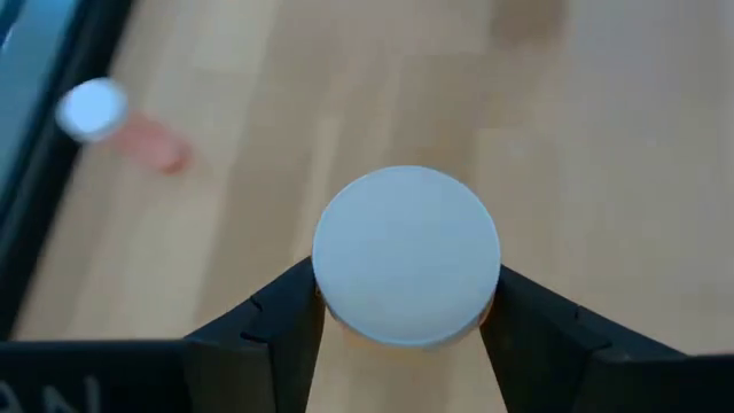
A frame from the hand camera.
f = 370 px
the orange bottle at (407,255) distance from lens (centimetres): 8.8
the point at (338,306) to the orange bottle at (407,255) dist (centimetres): 2.0
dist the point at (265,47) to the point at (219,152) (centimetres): 7.6
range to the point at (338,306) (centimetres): 8.5
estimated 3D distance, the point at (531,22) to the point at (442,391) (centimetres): 22.7
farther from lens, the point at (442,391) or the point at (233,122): point at (233,122)
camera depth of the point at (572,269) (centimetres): 19.8
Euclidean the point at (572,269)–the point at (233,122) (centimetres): 21.3
